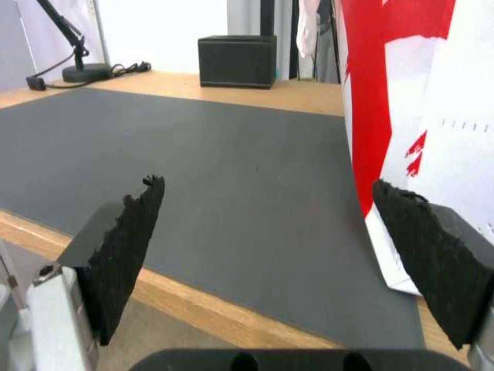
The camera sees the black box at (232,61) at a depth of 0.683 m.
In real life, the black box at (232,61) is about 0.210 m long.
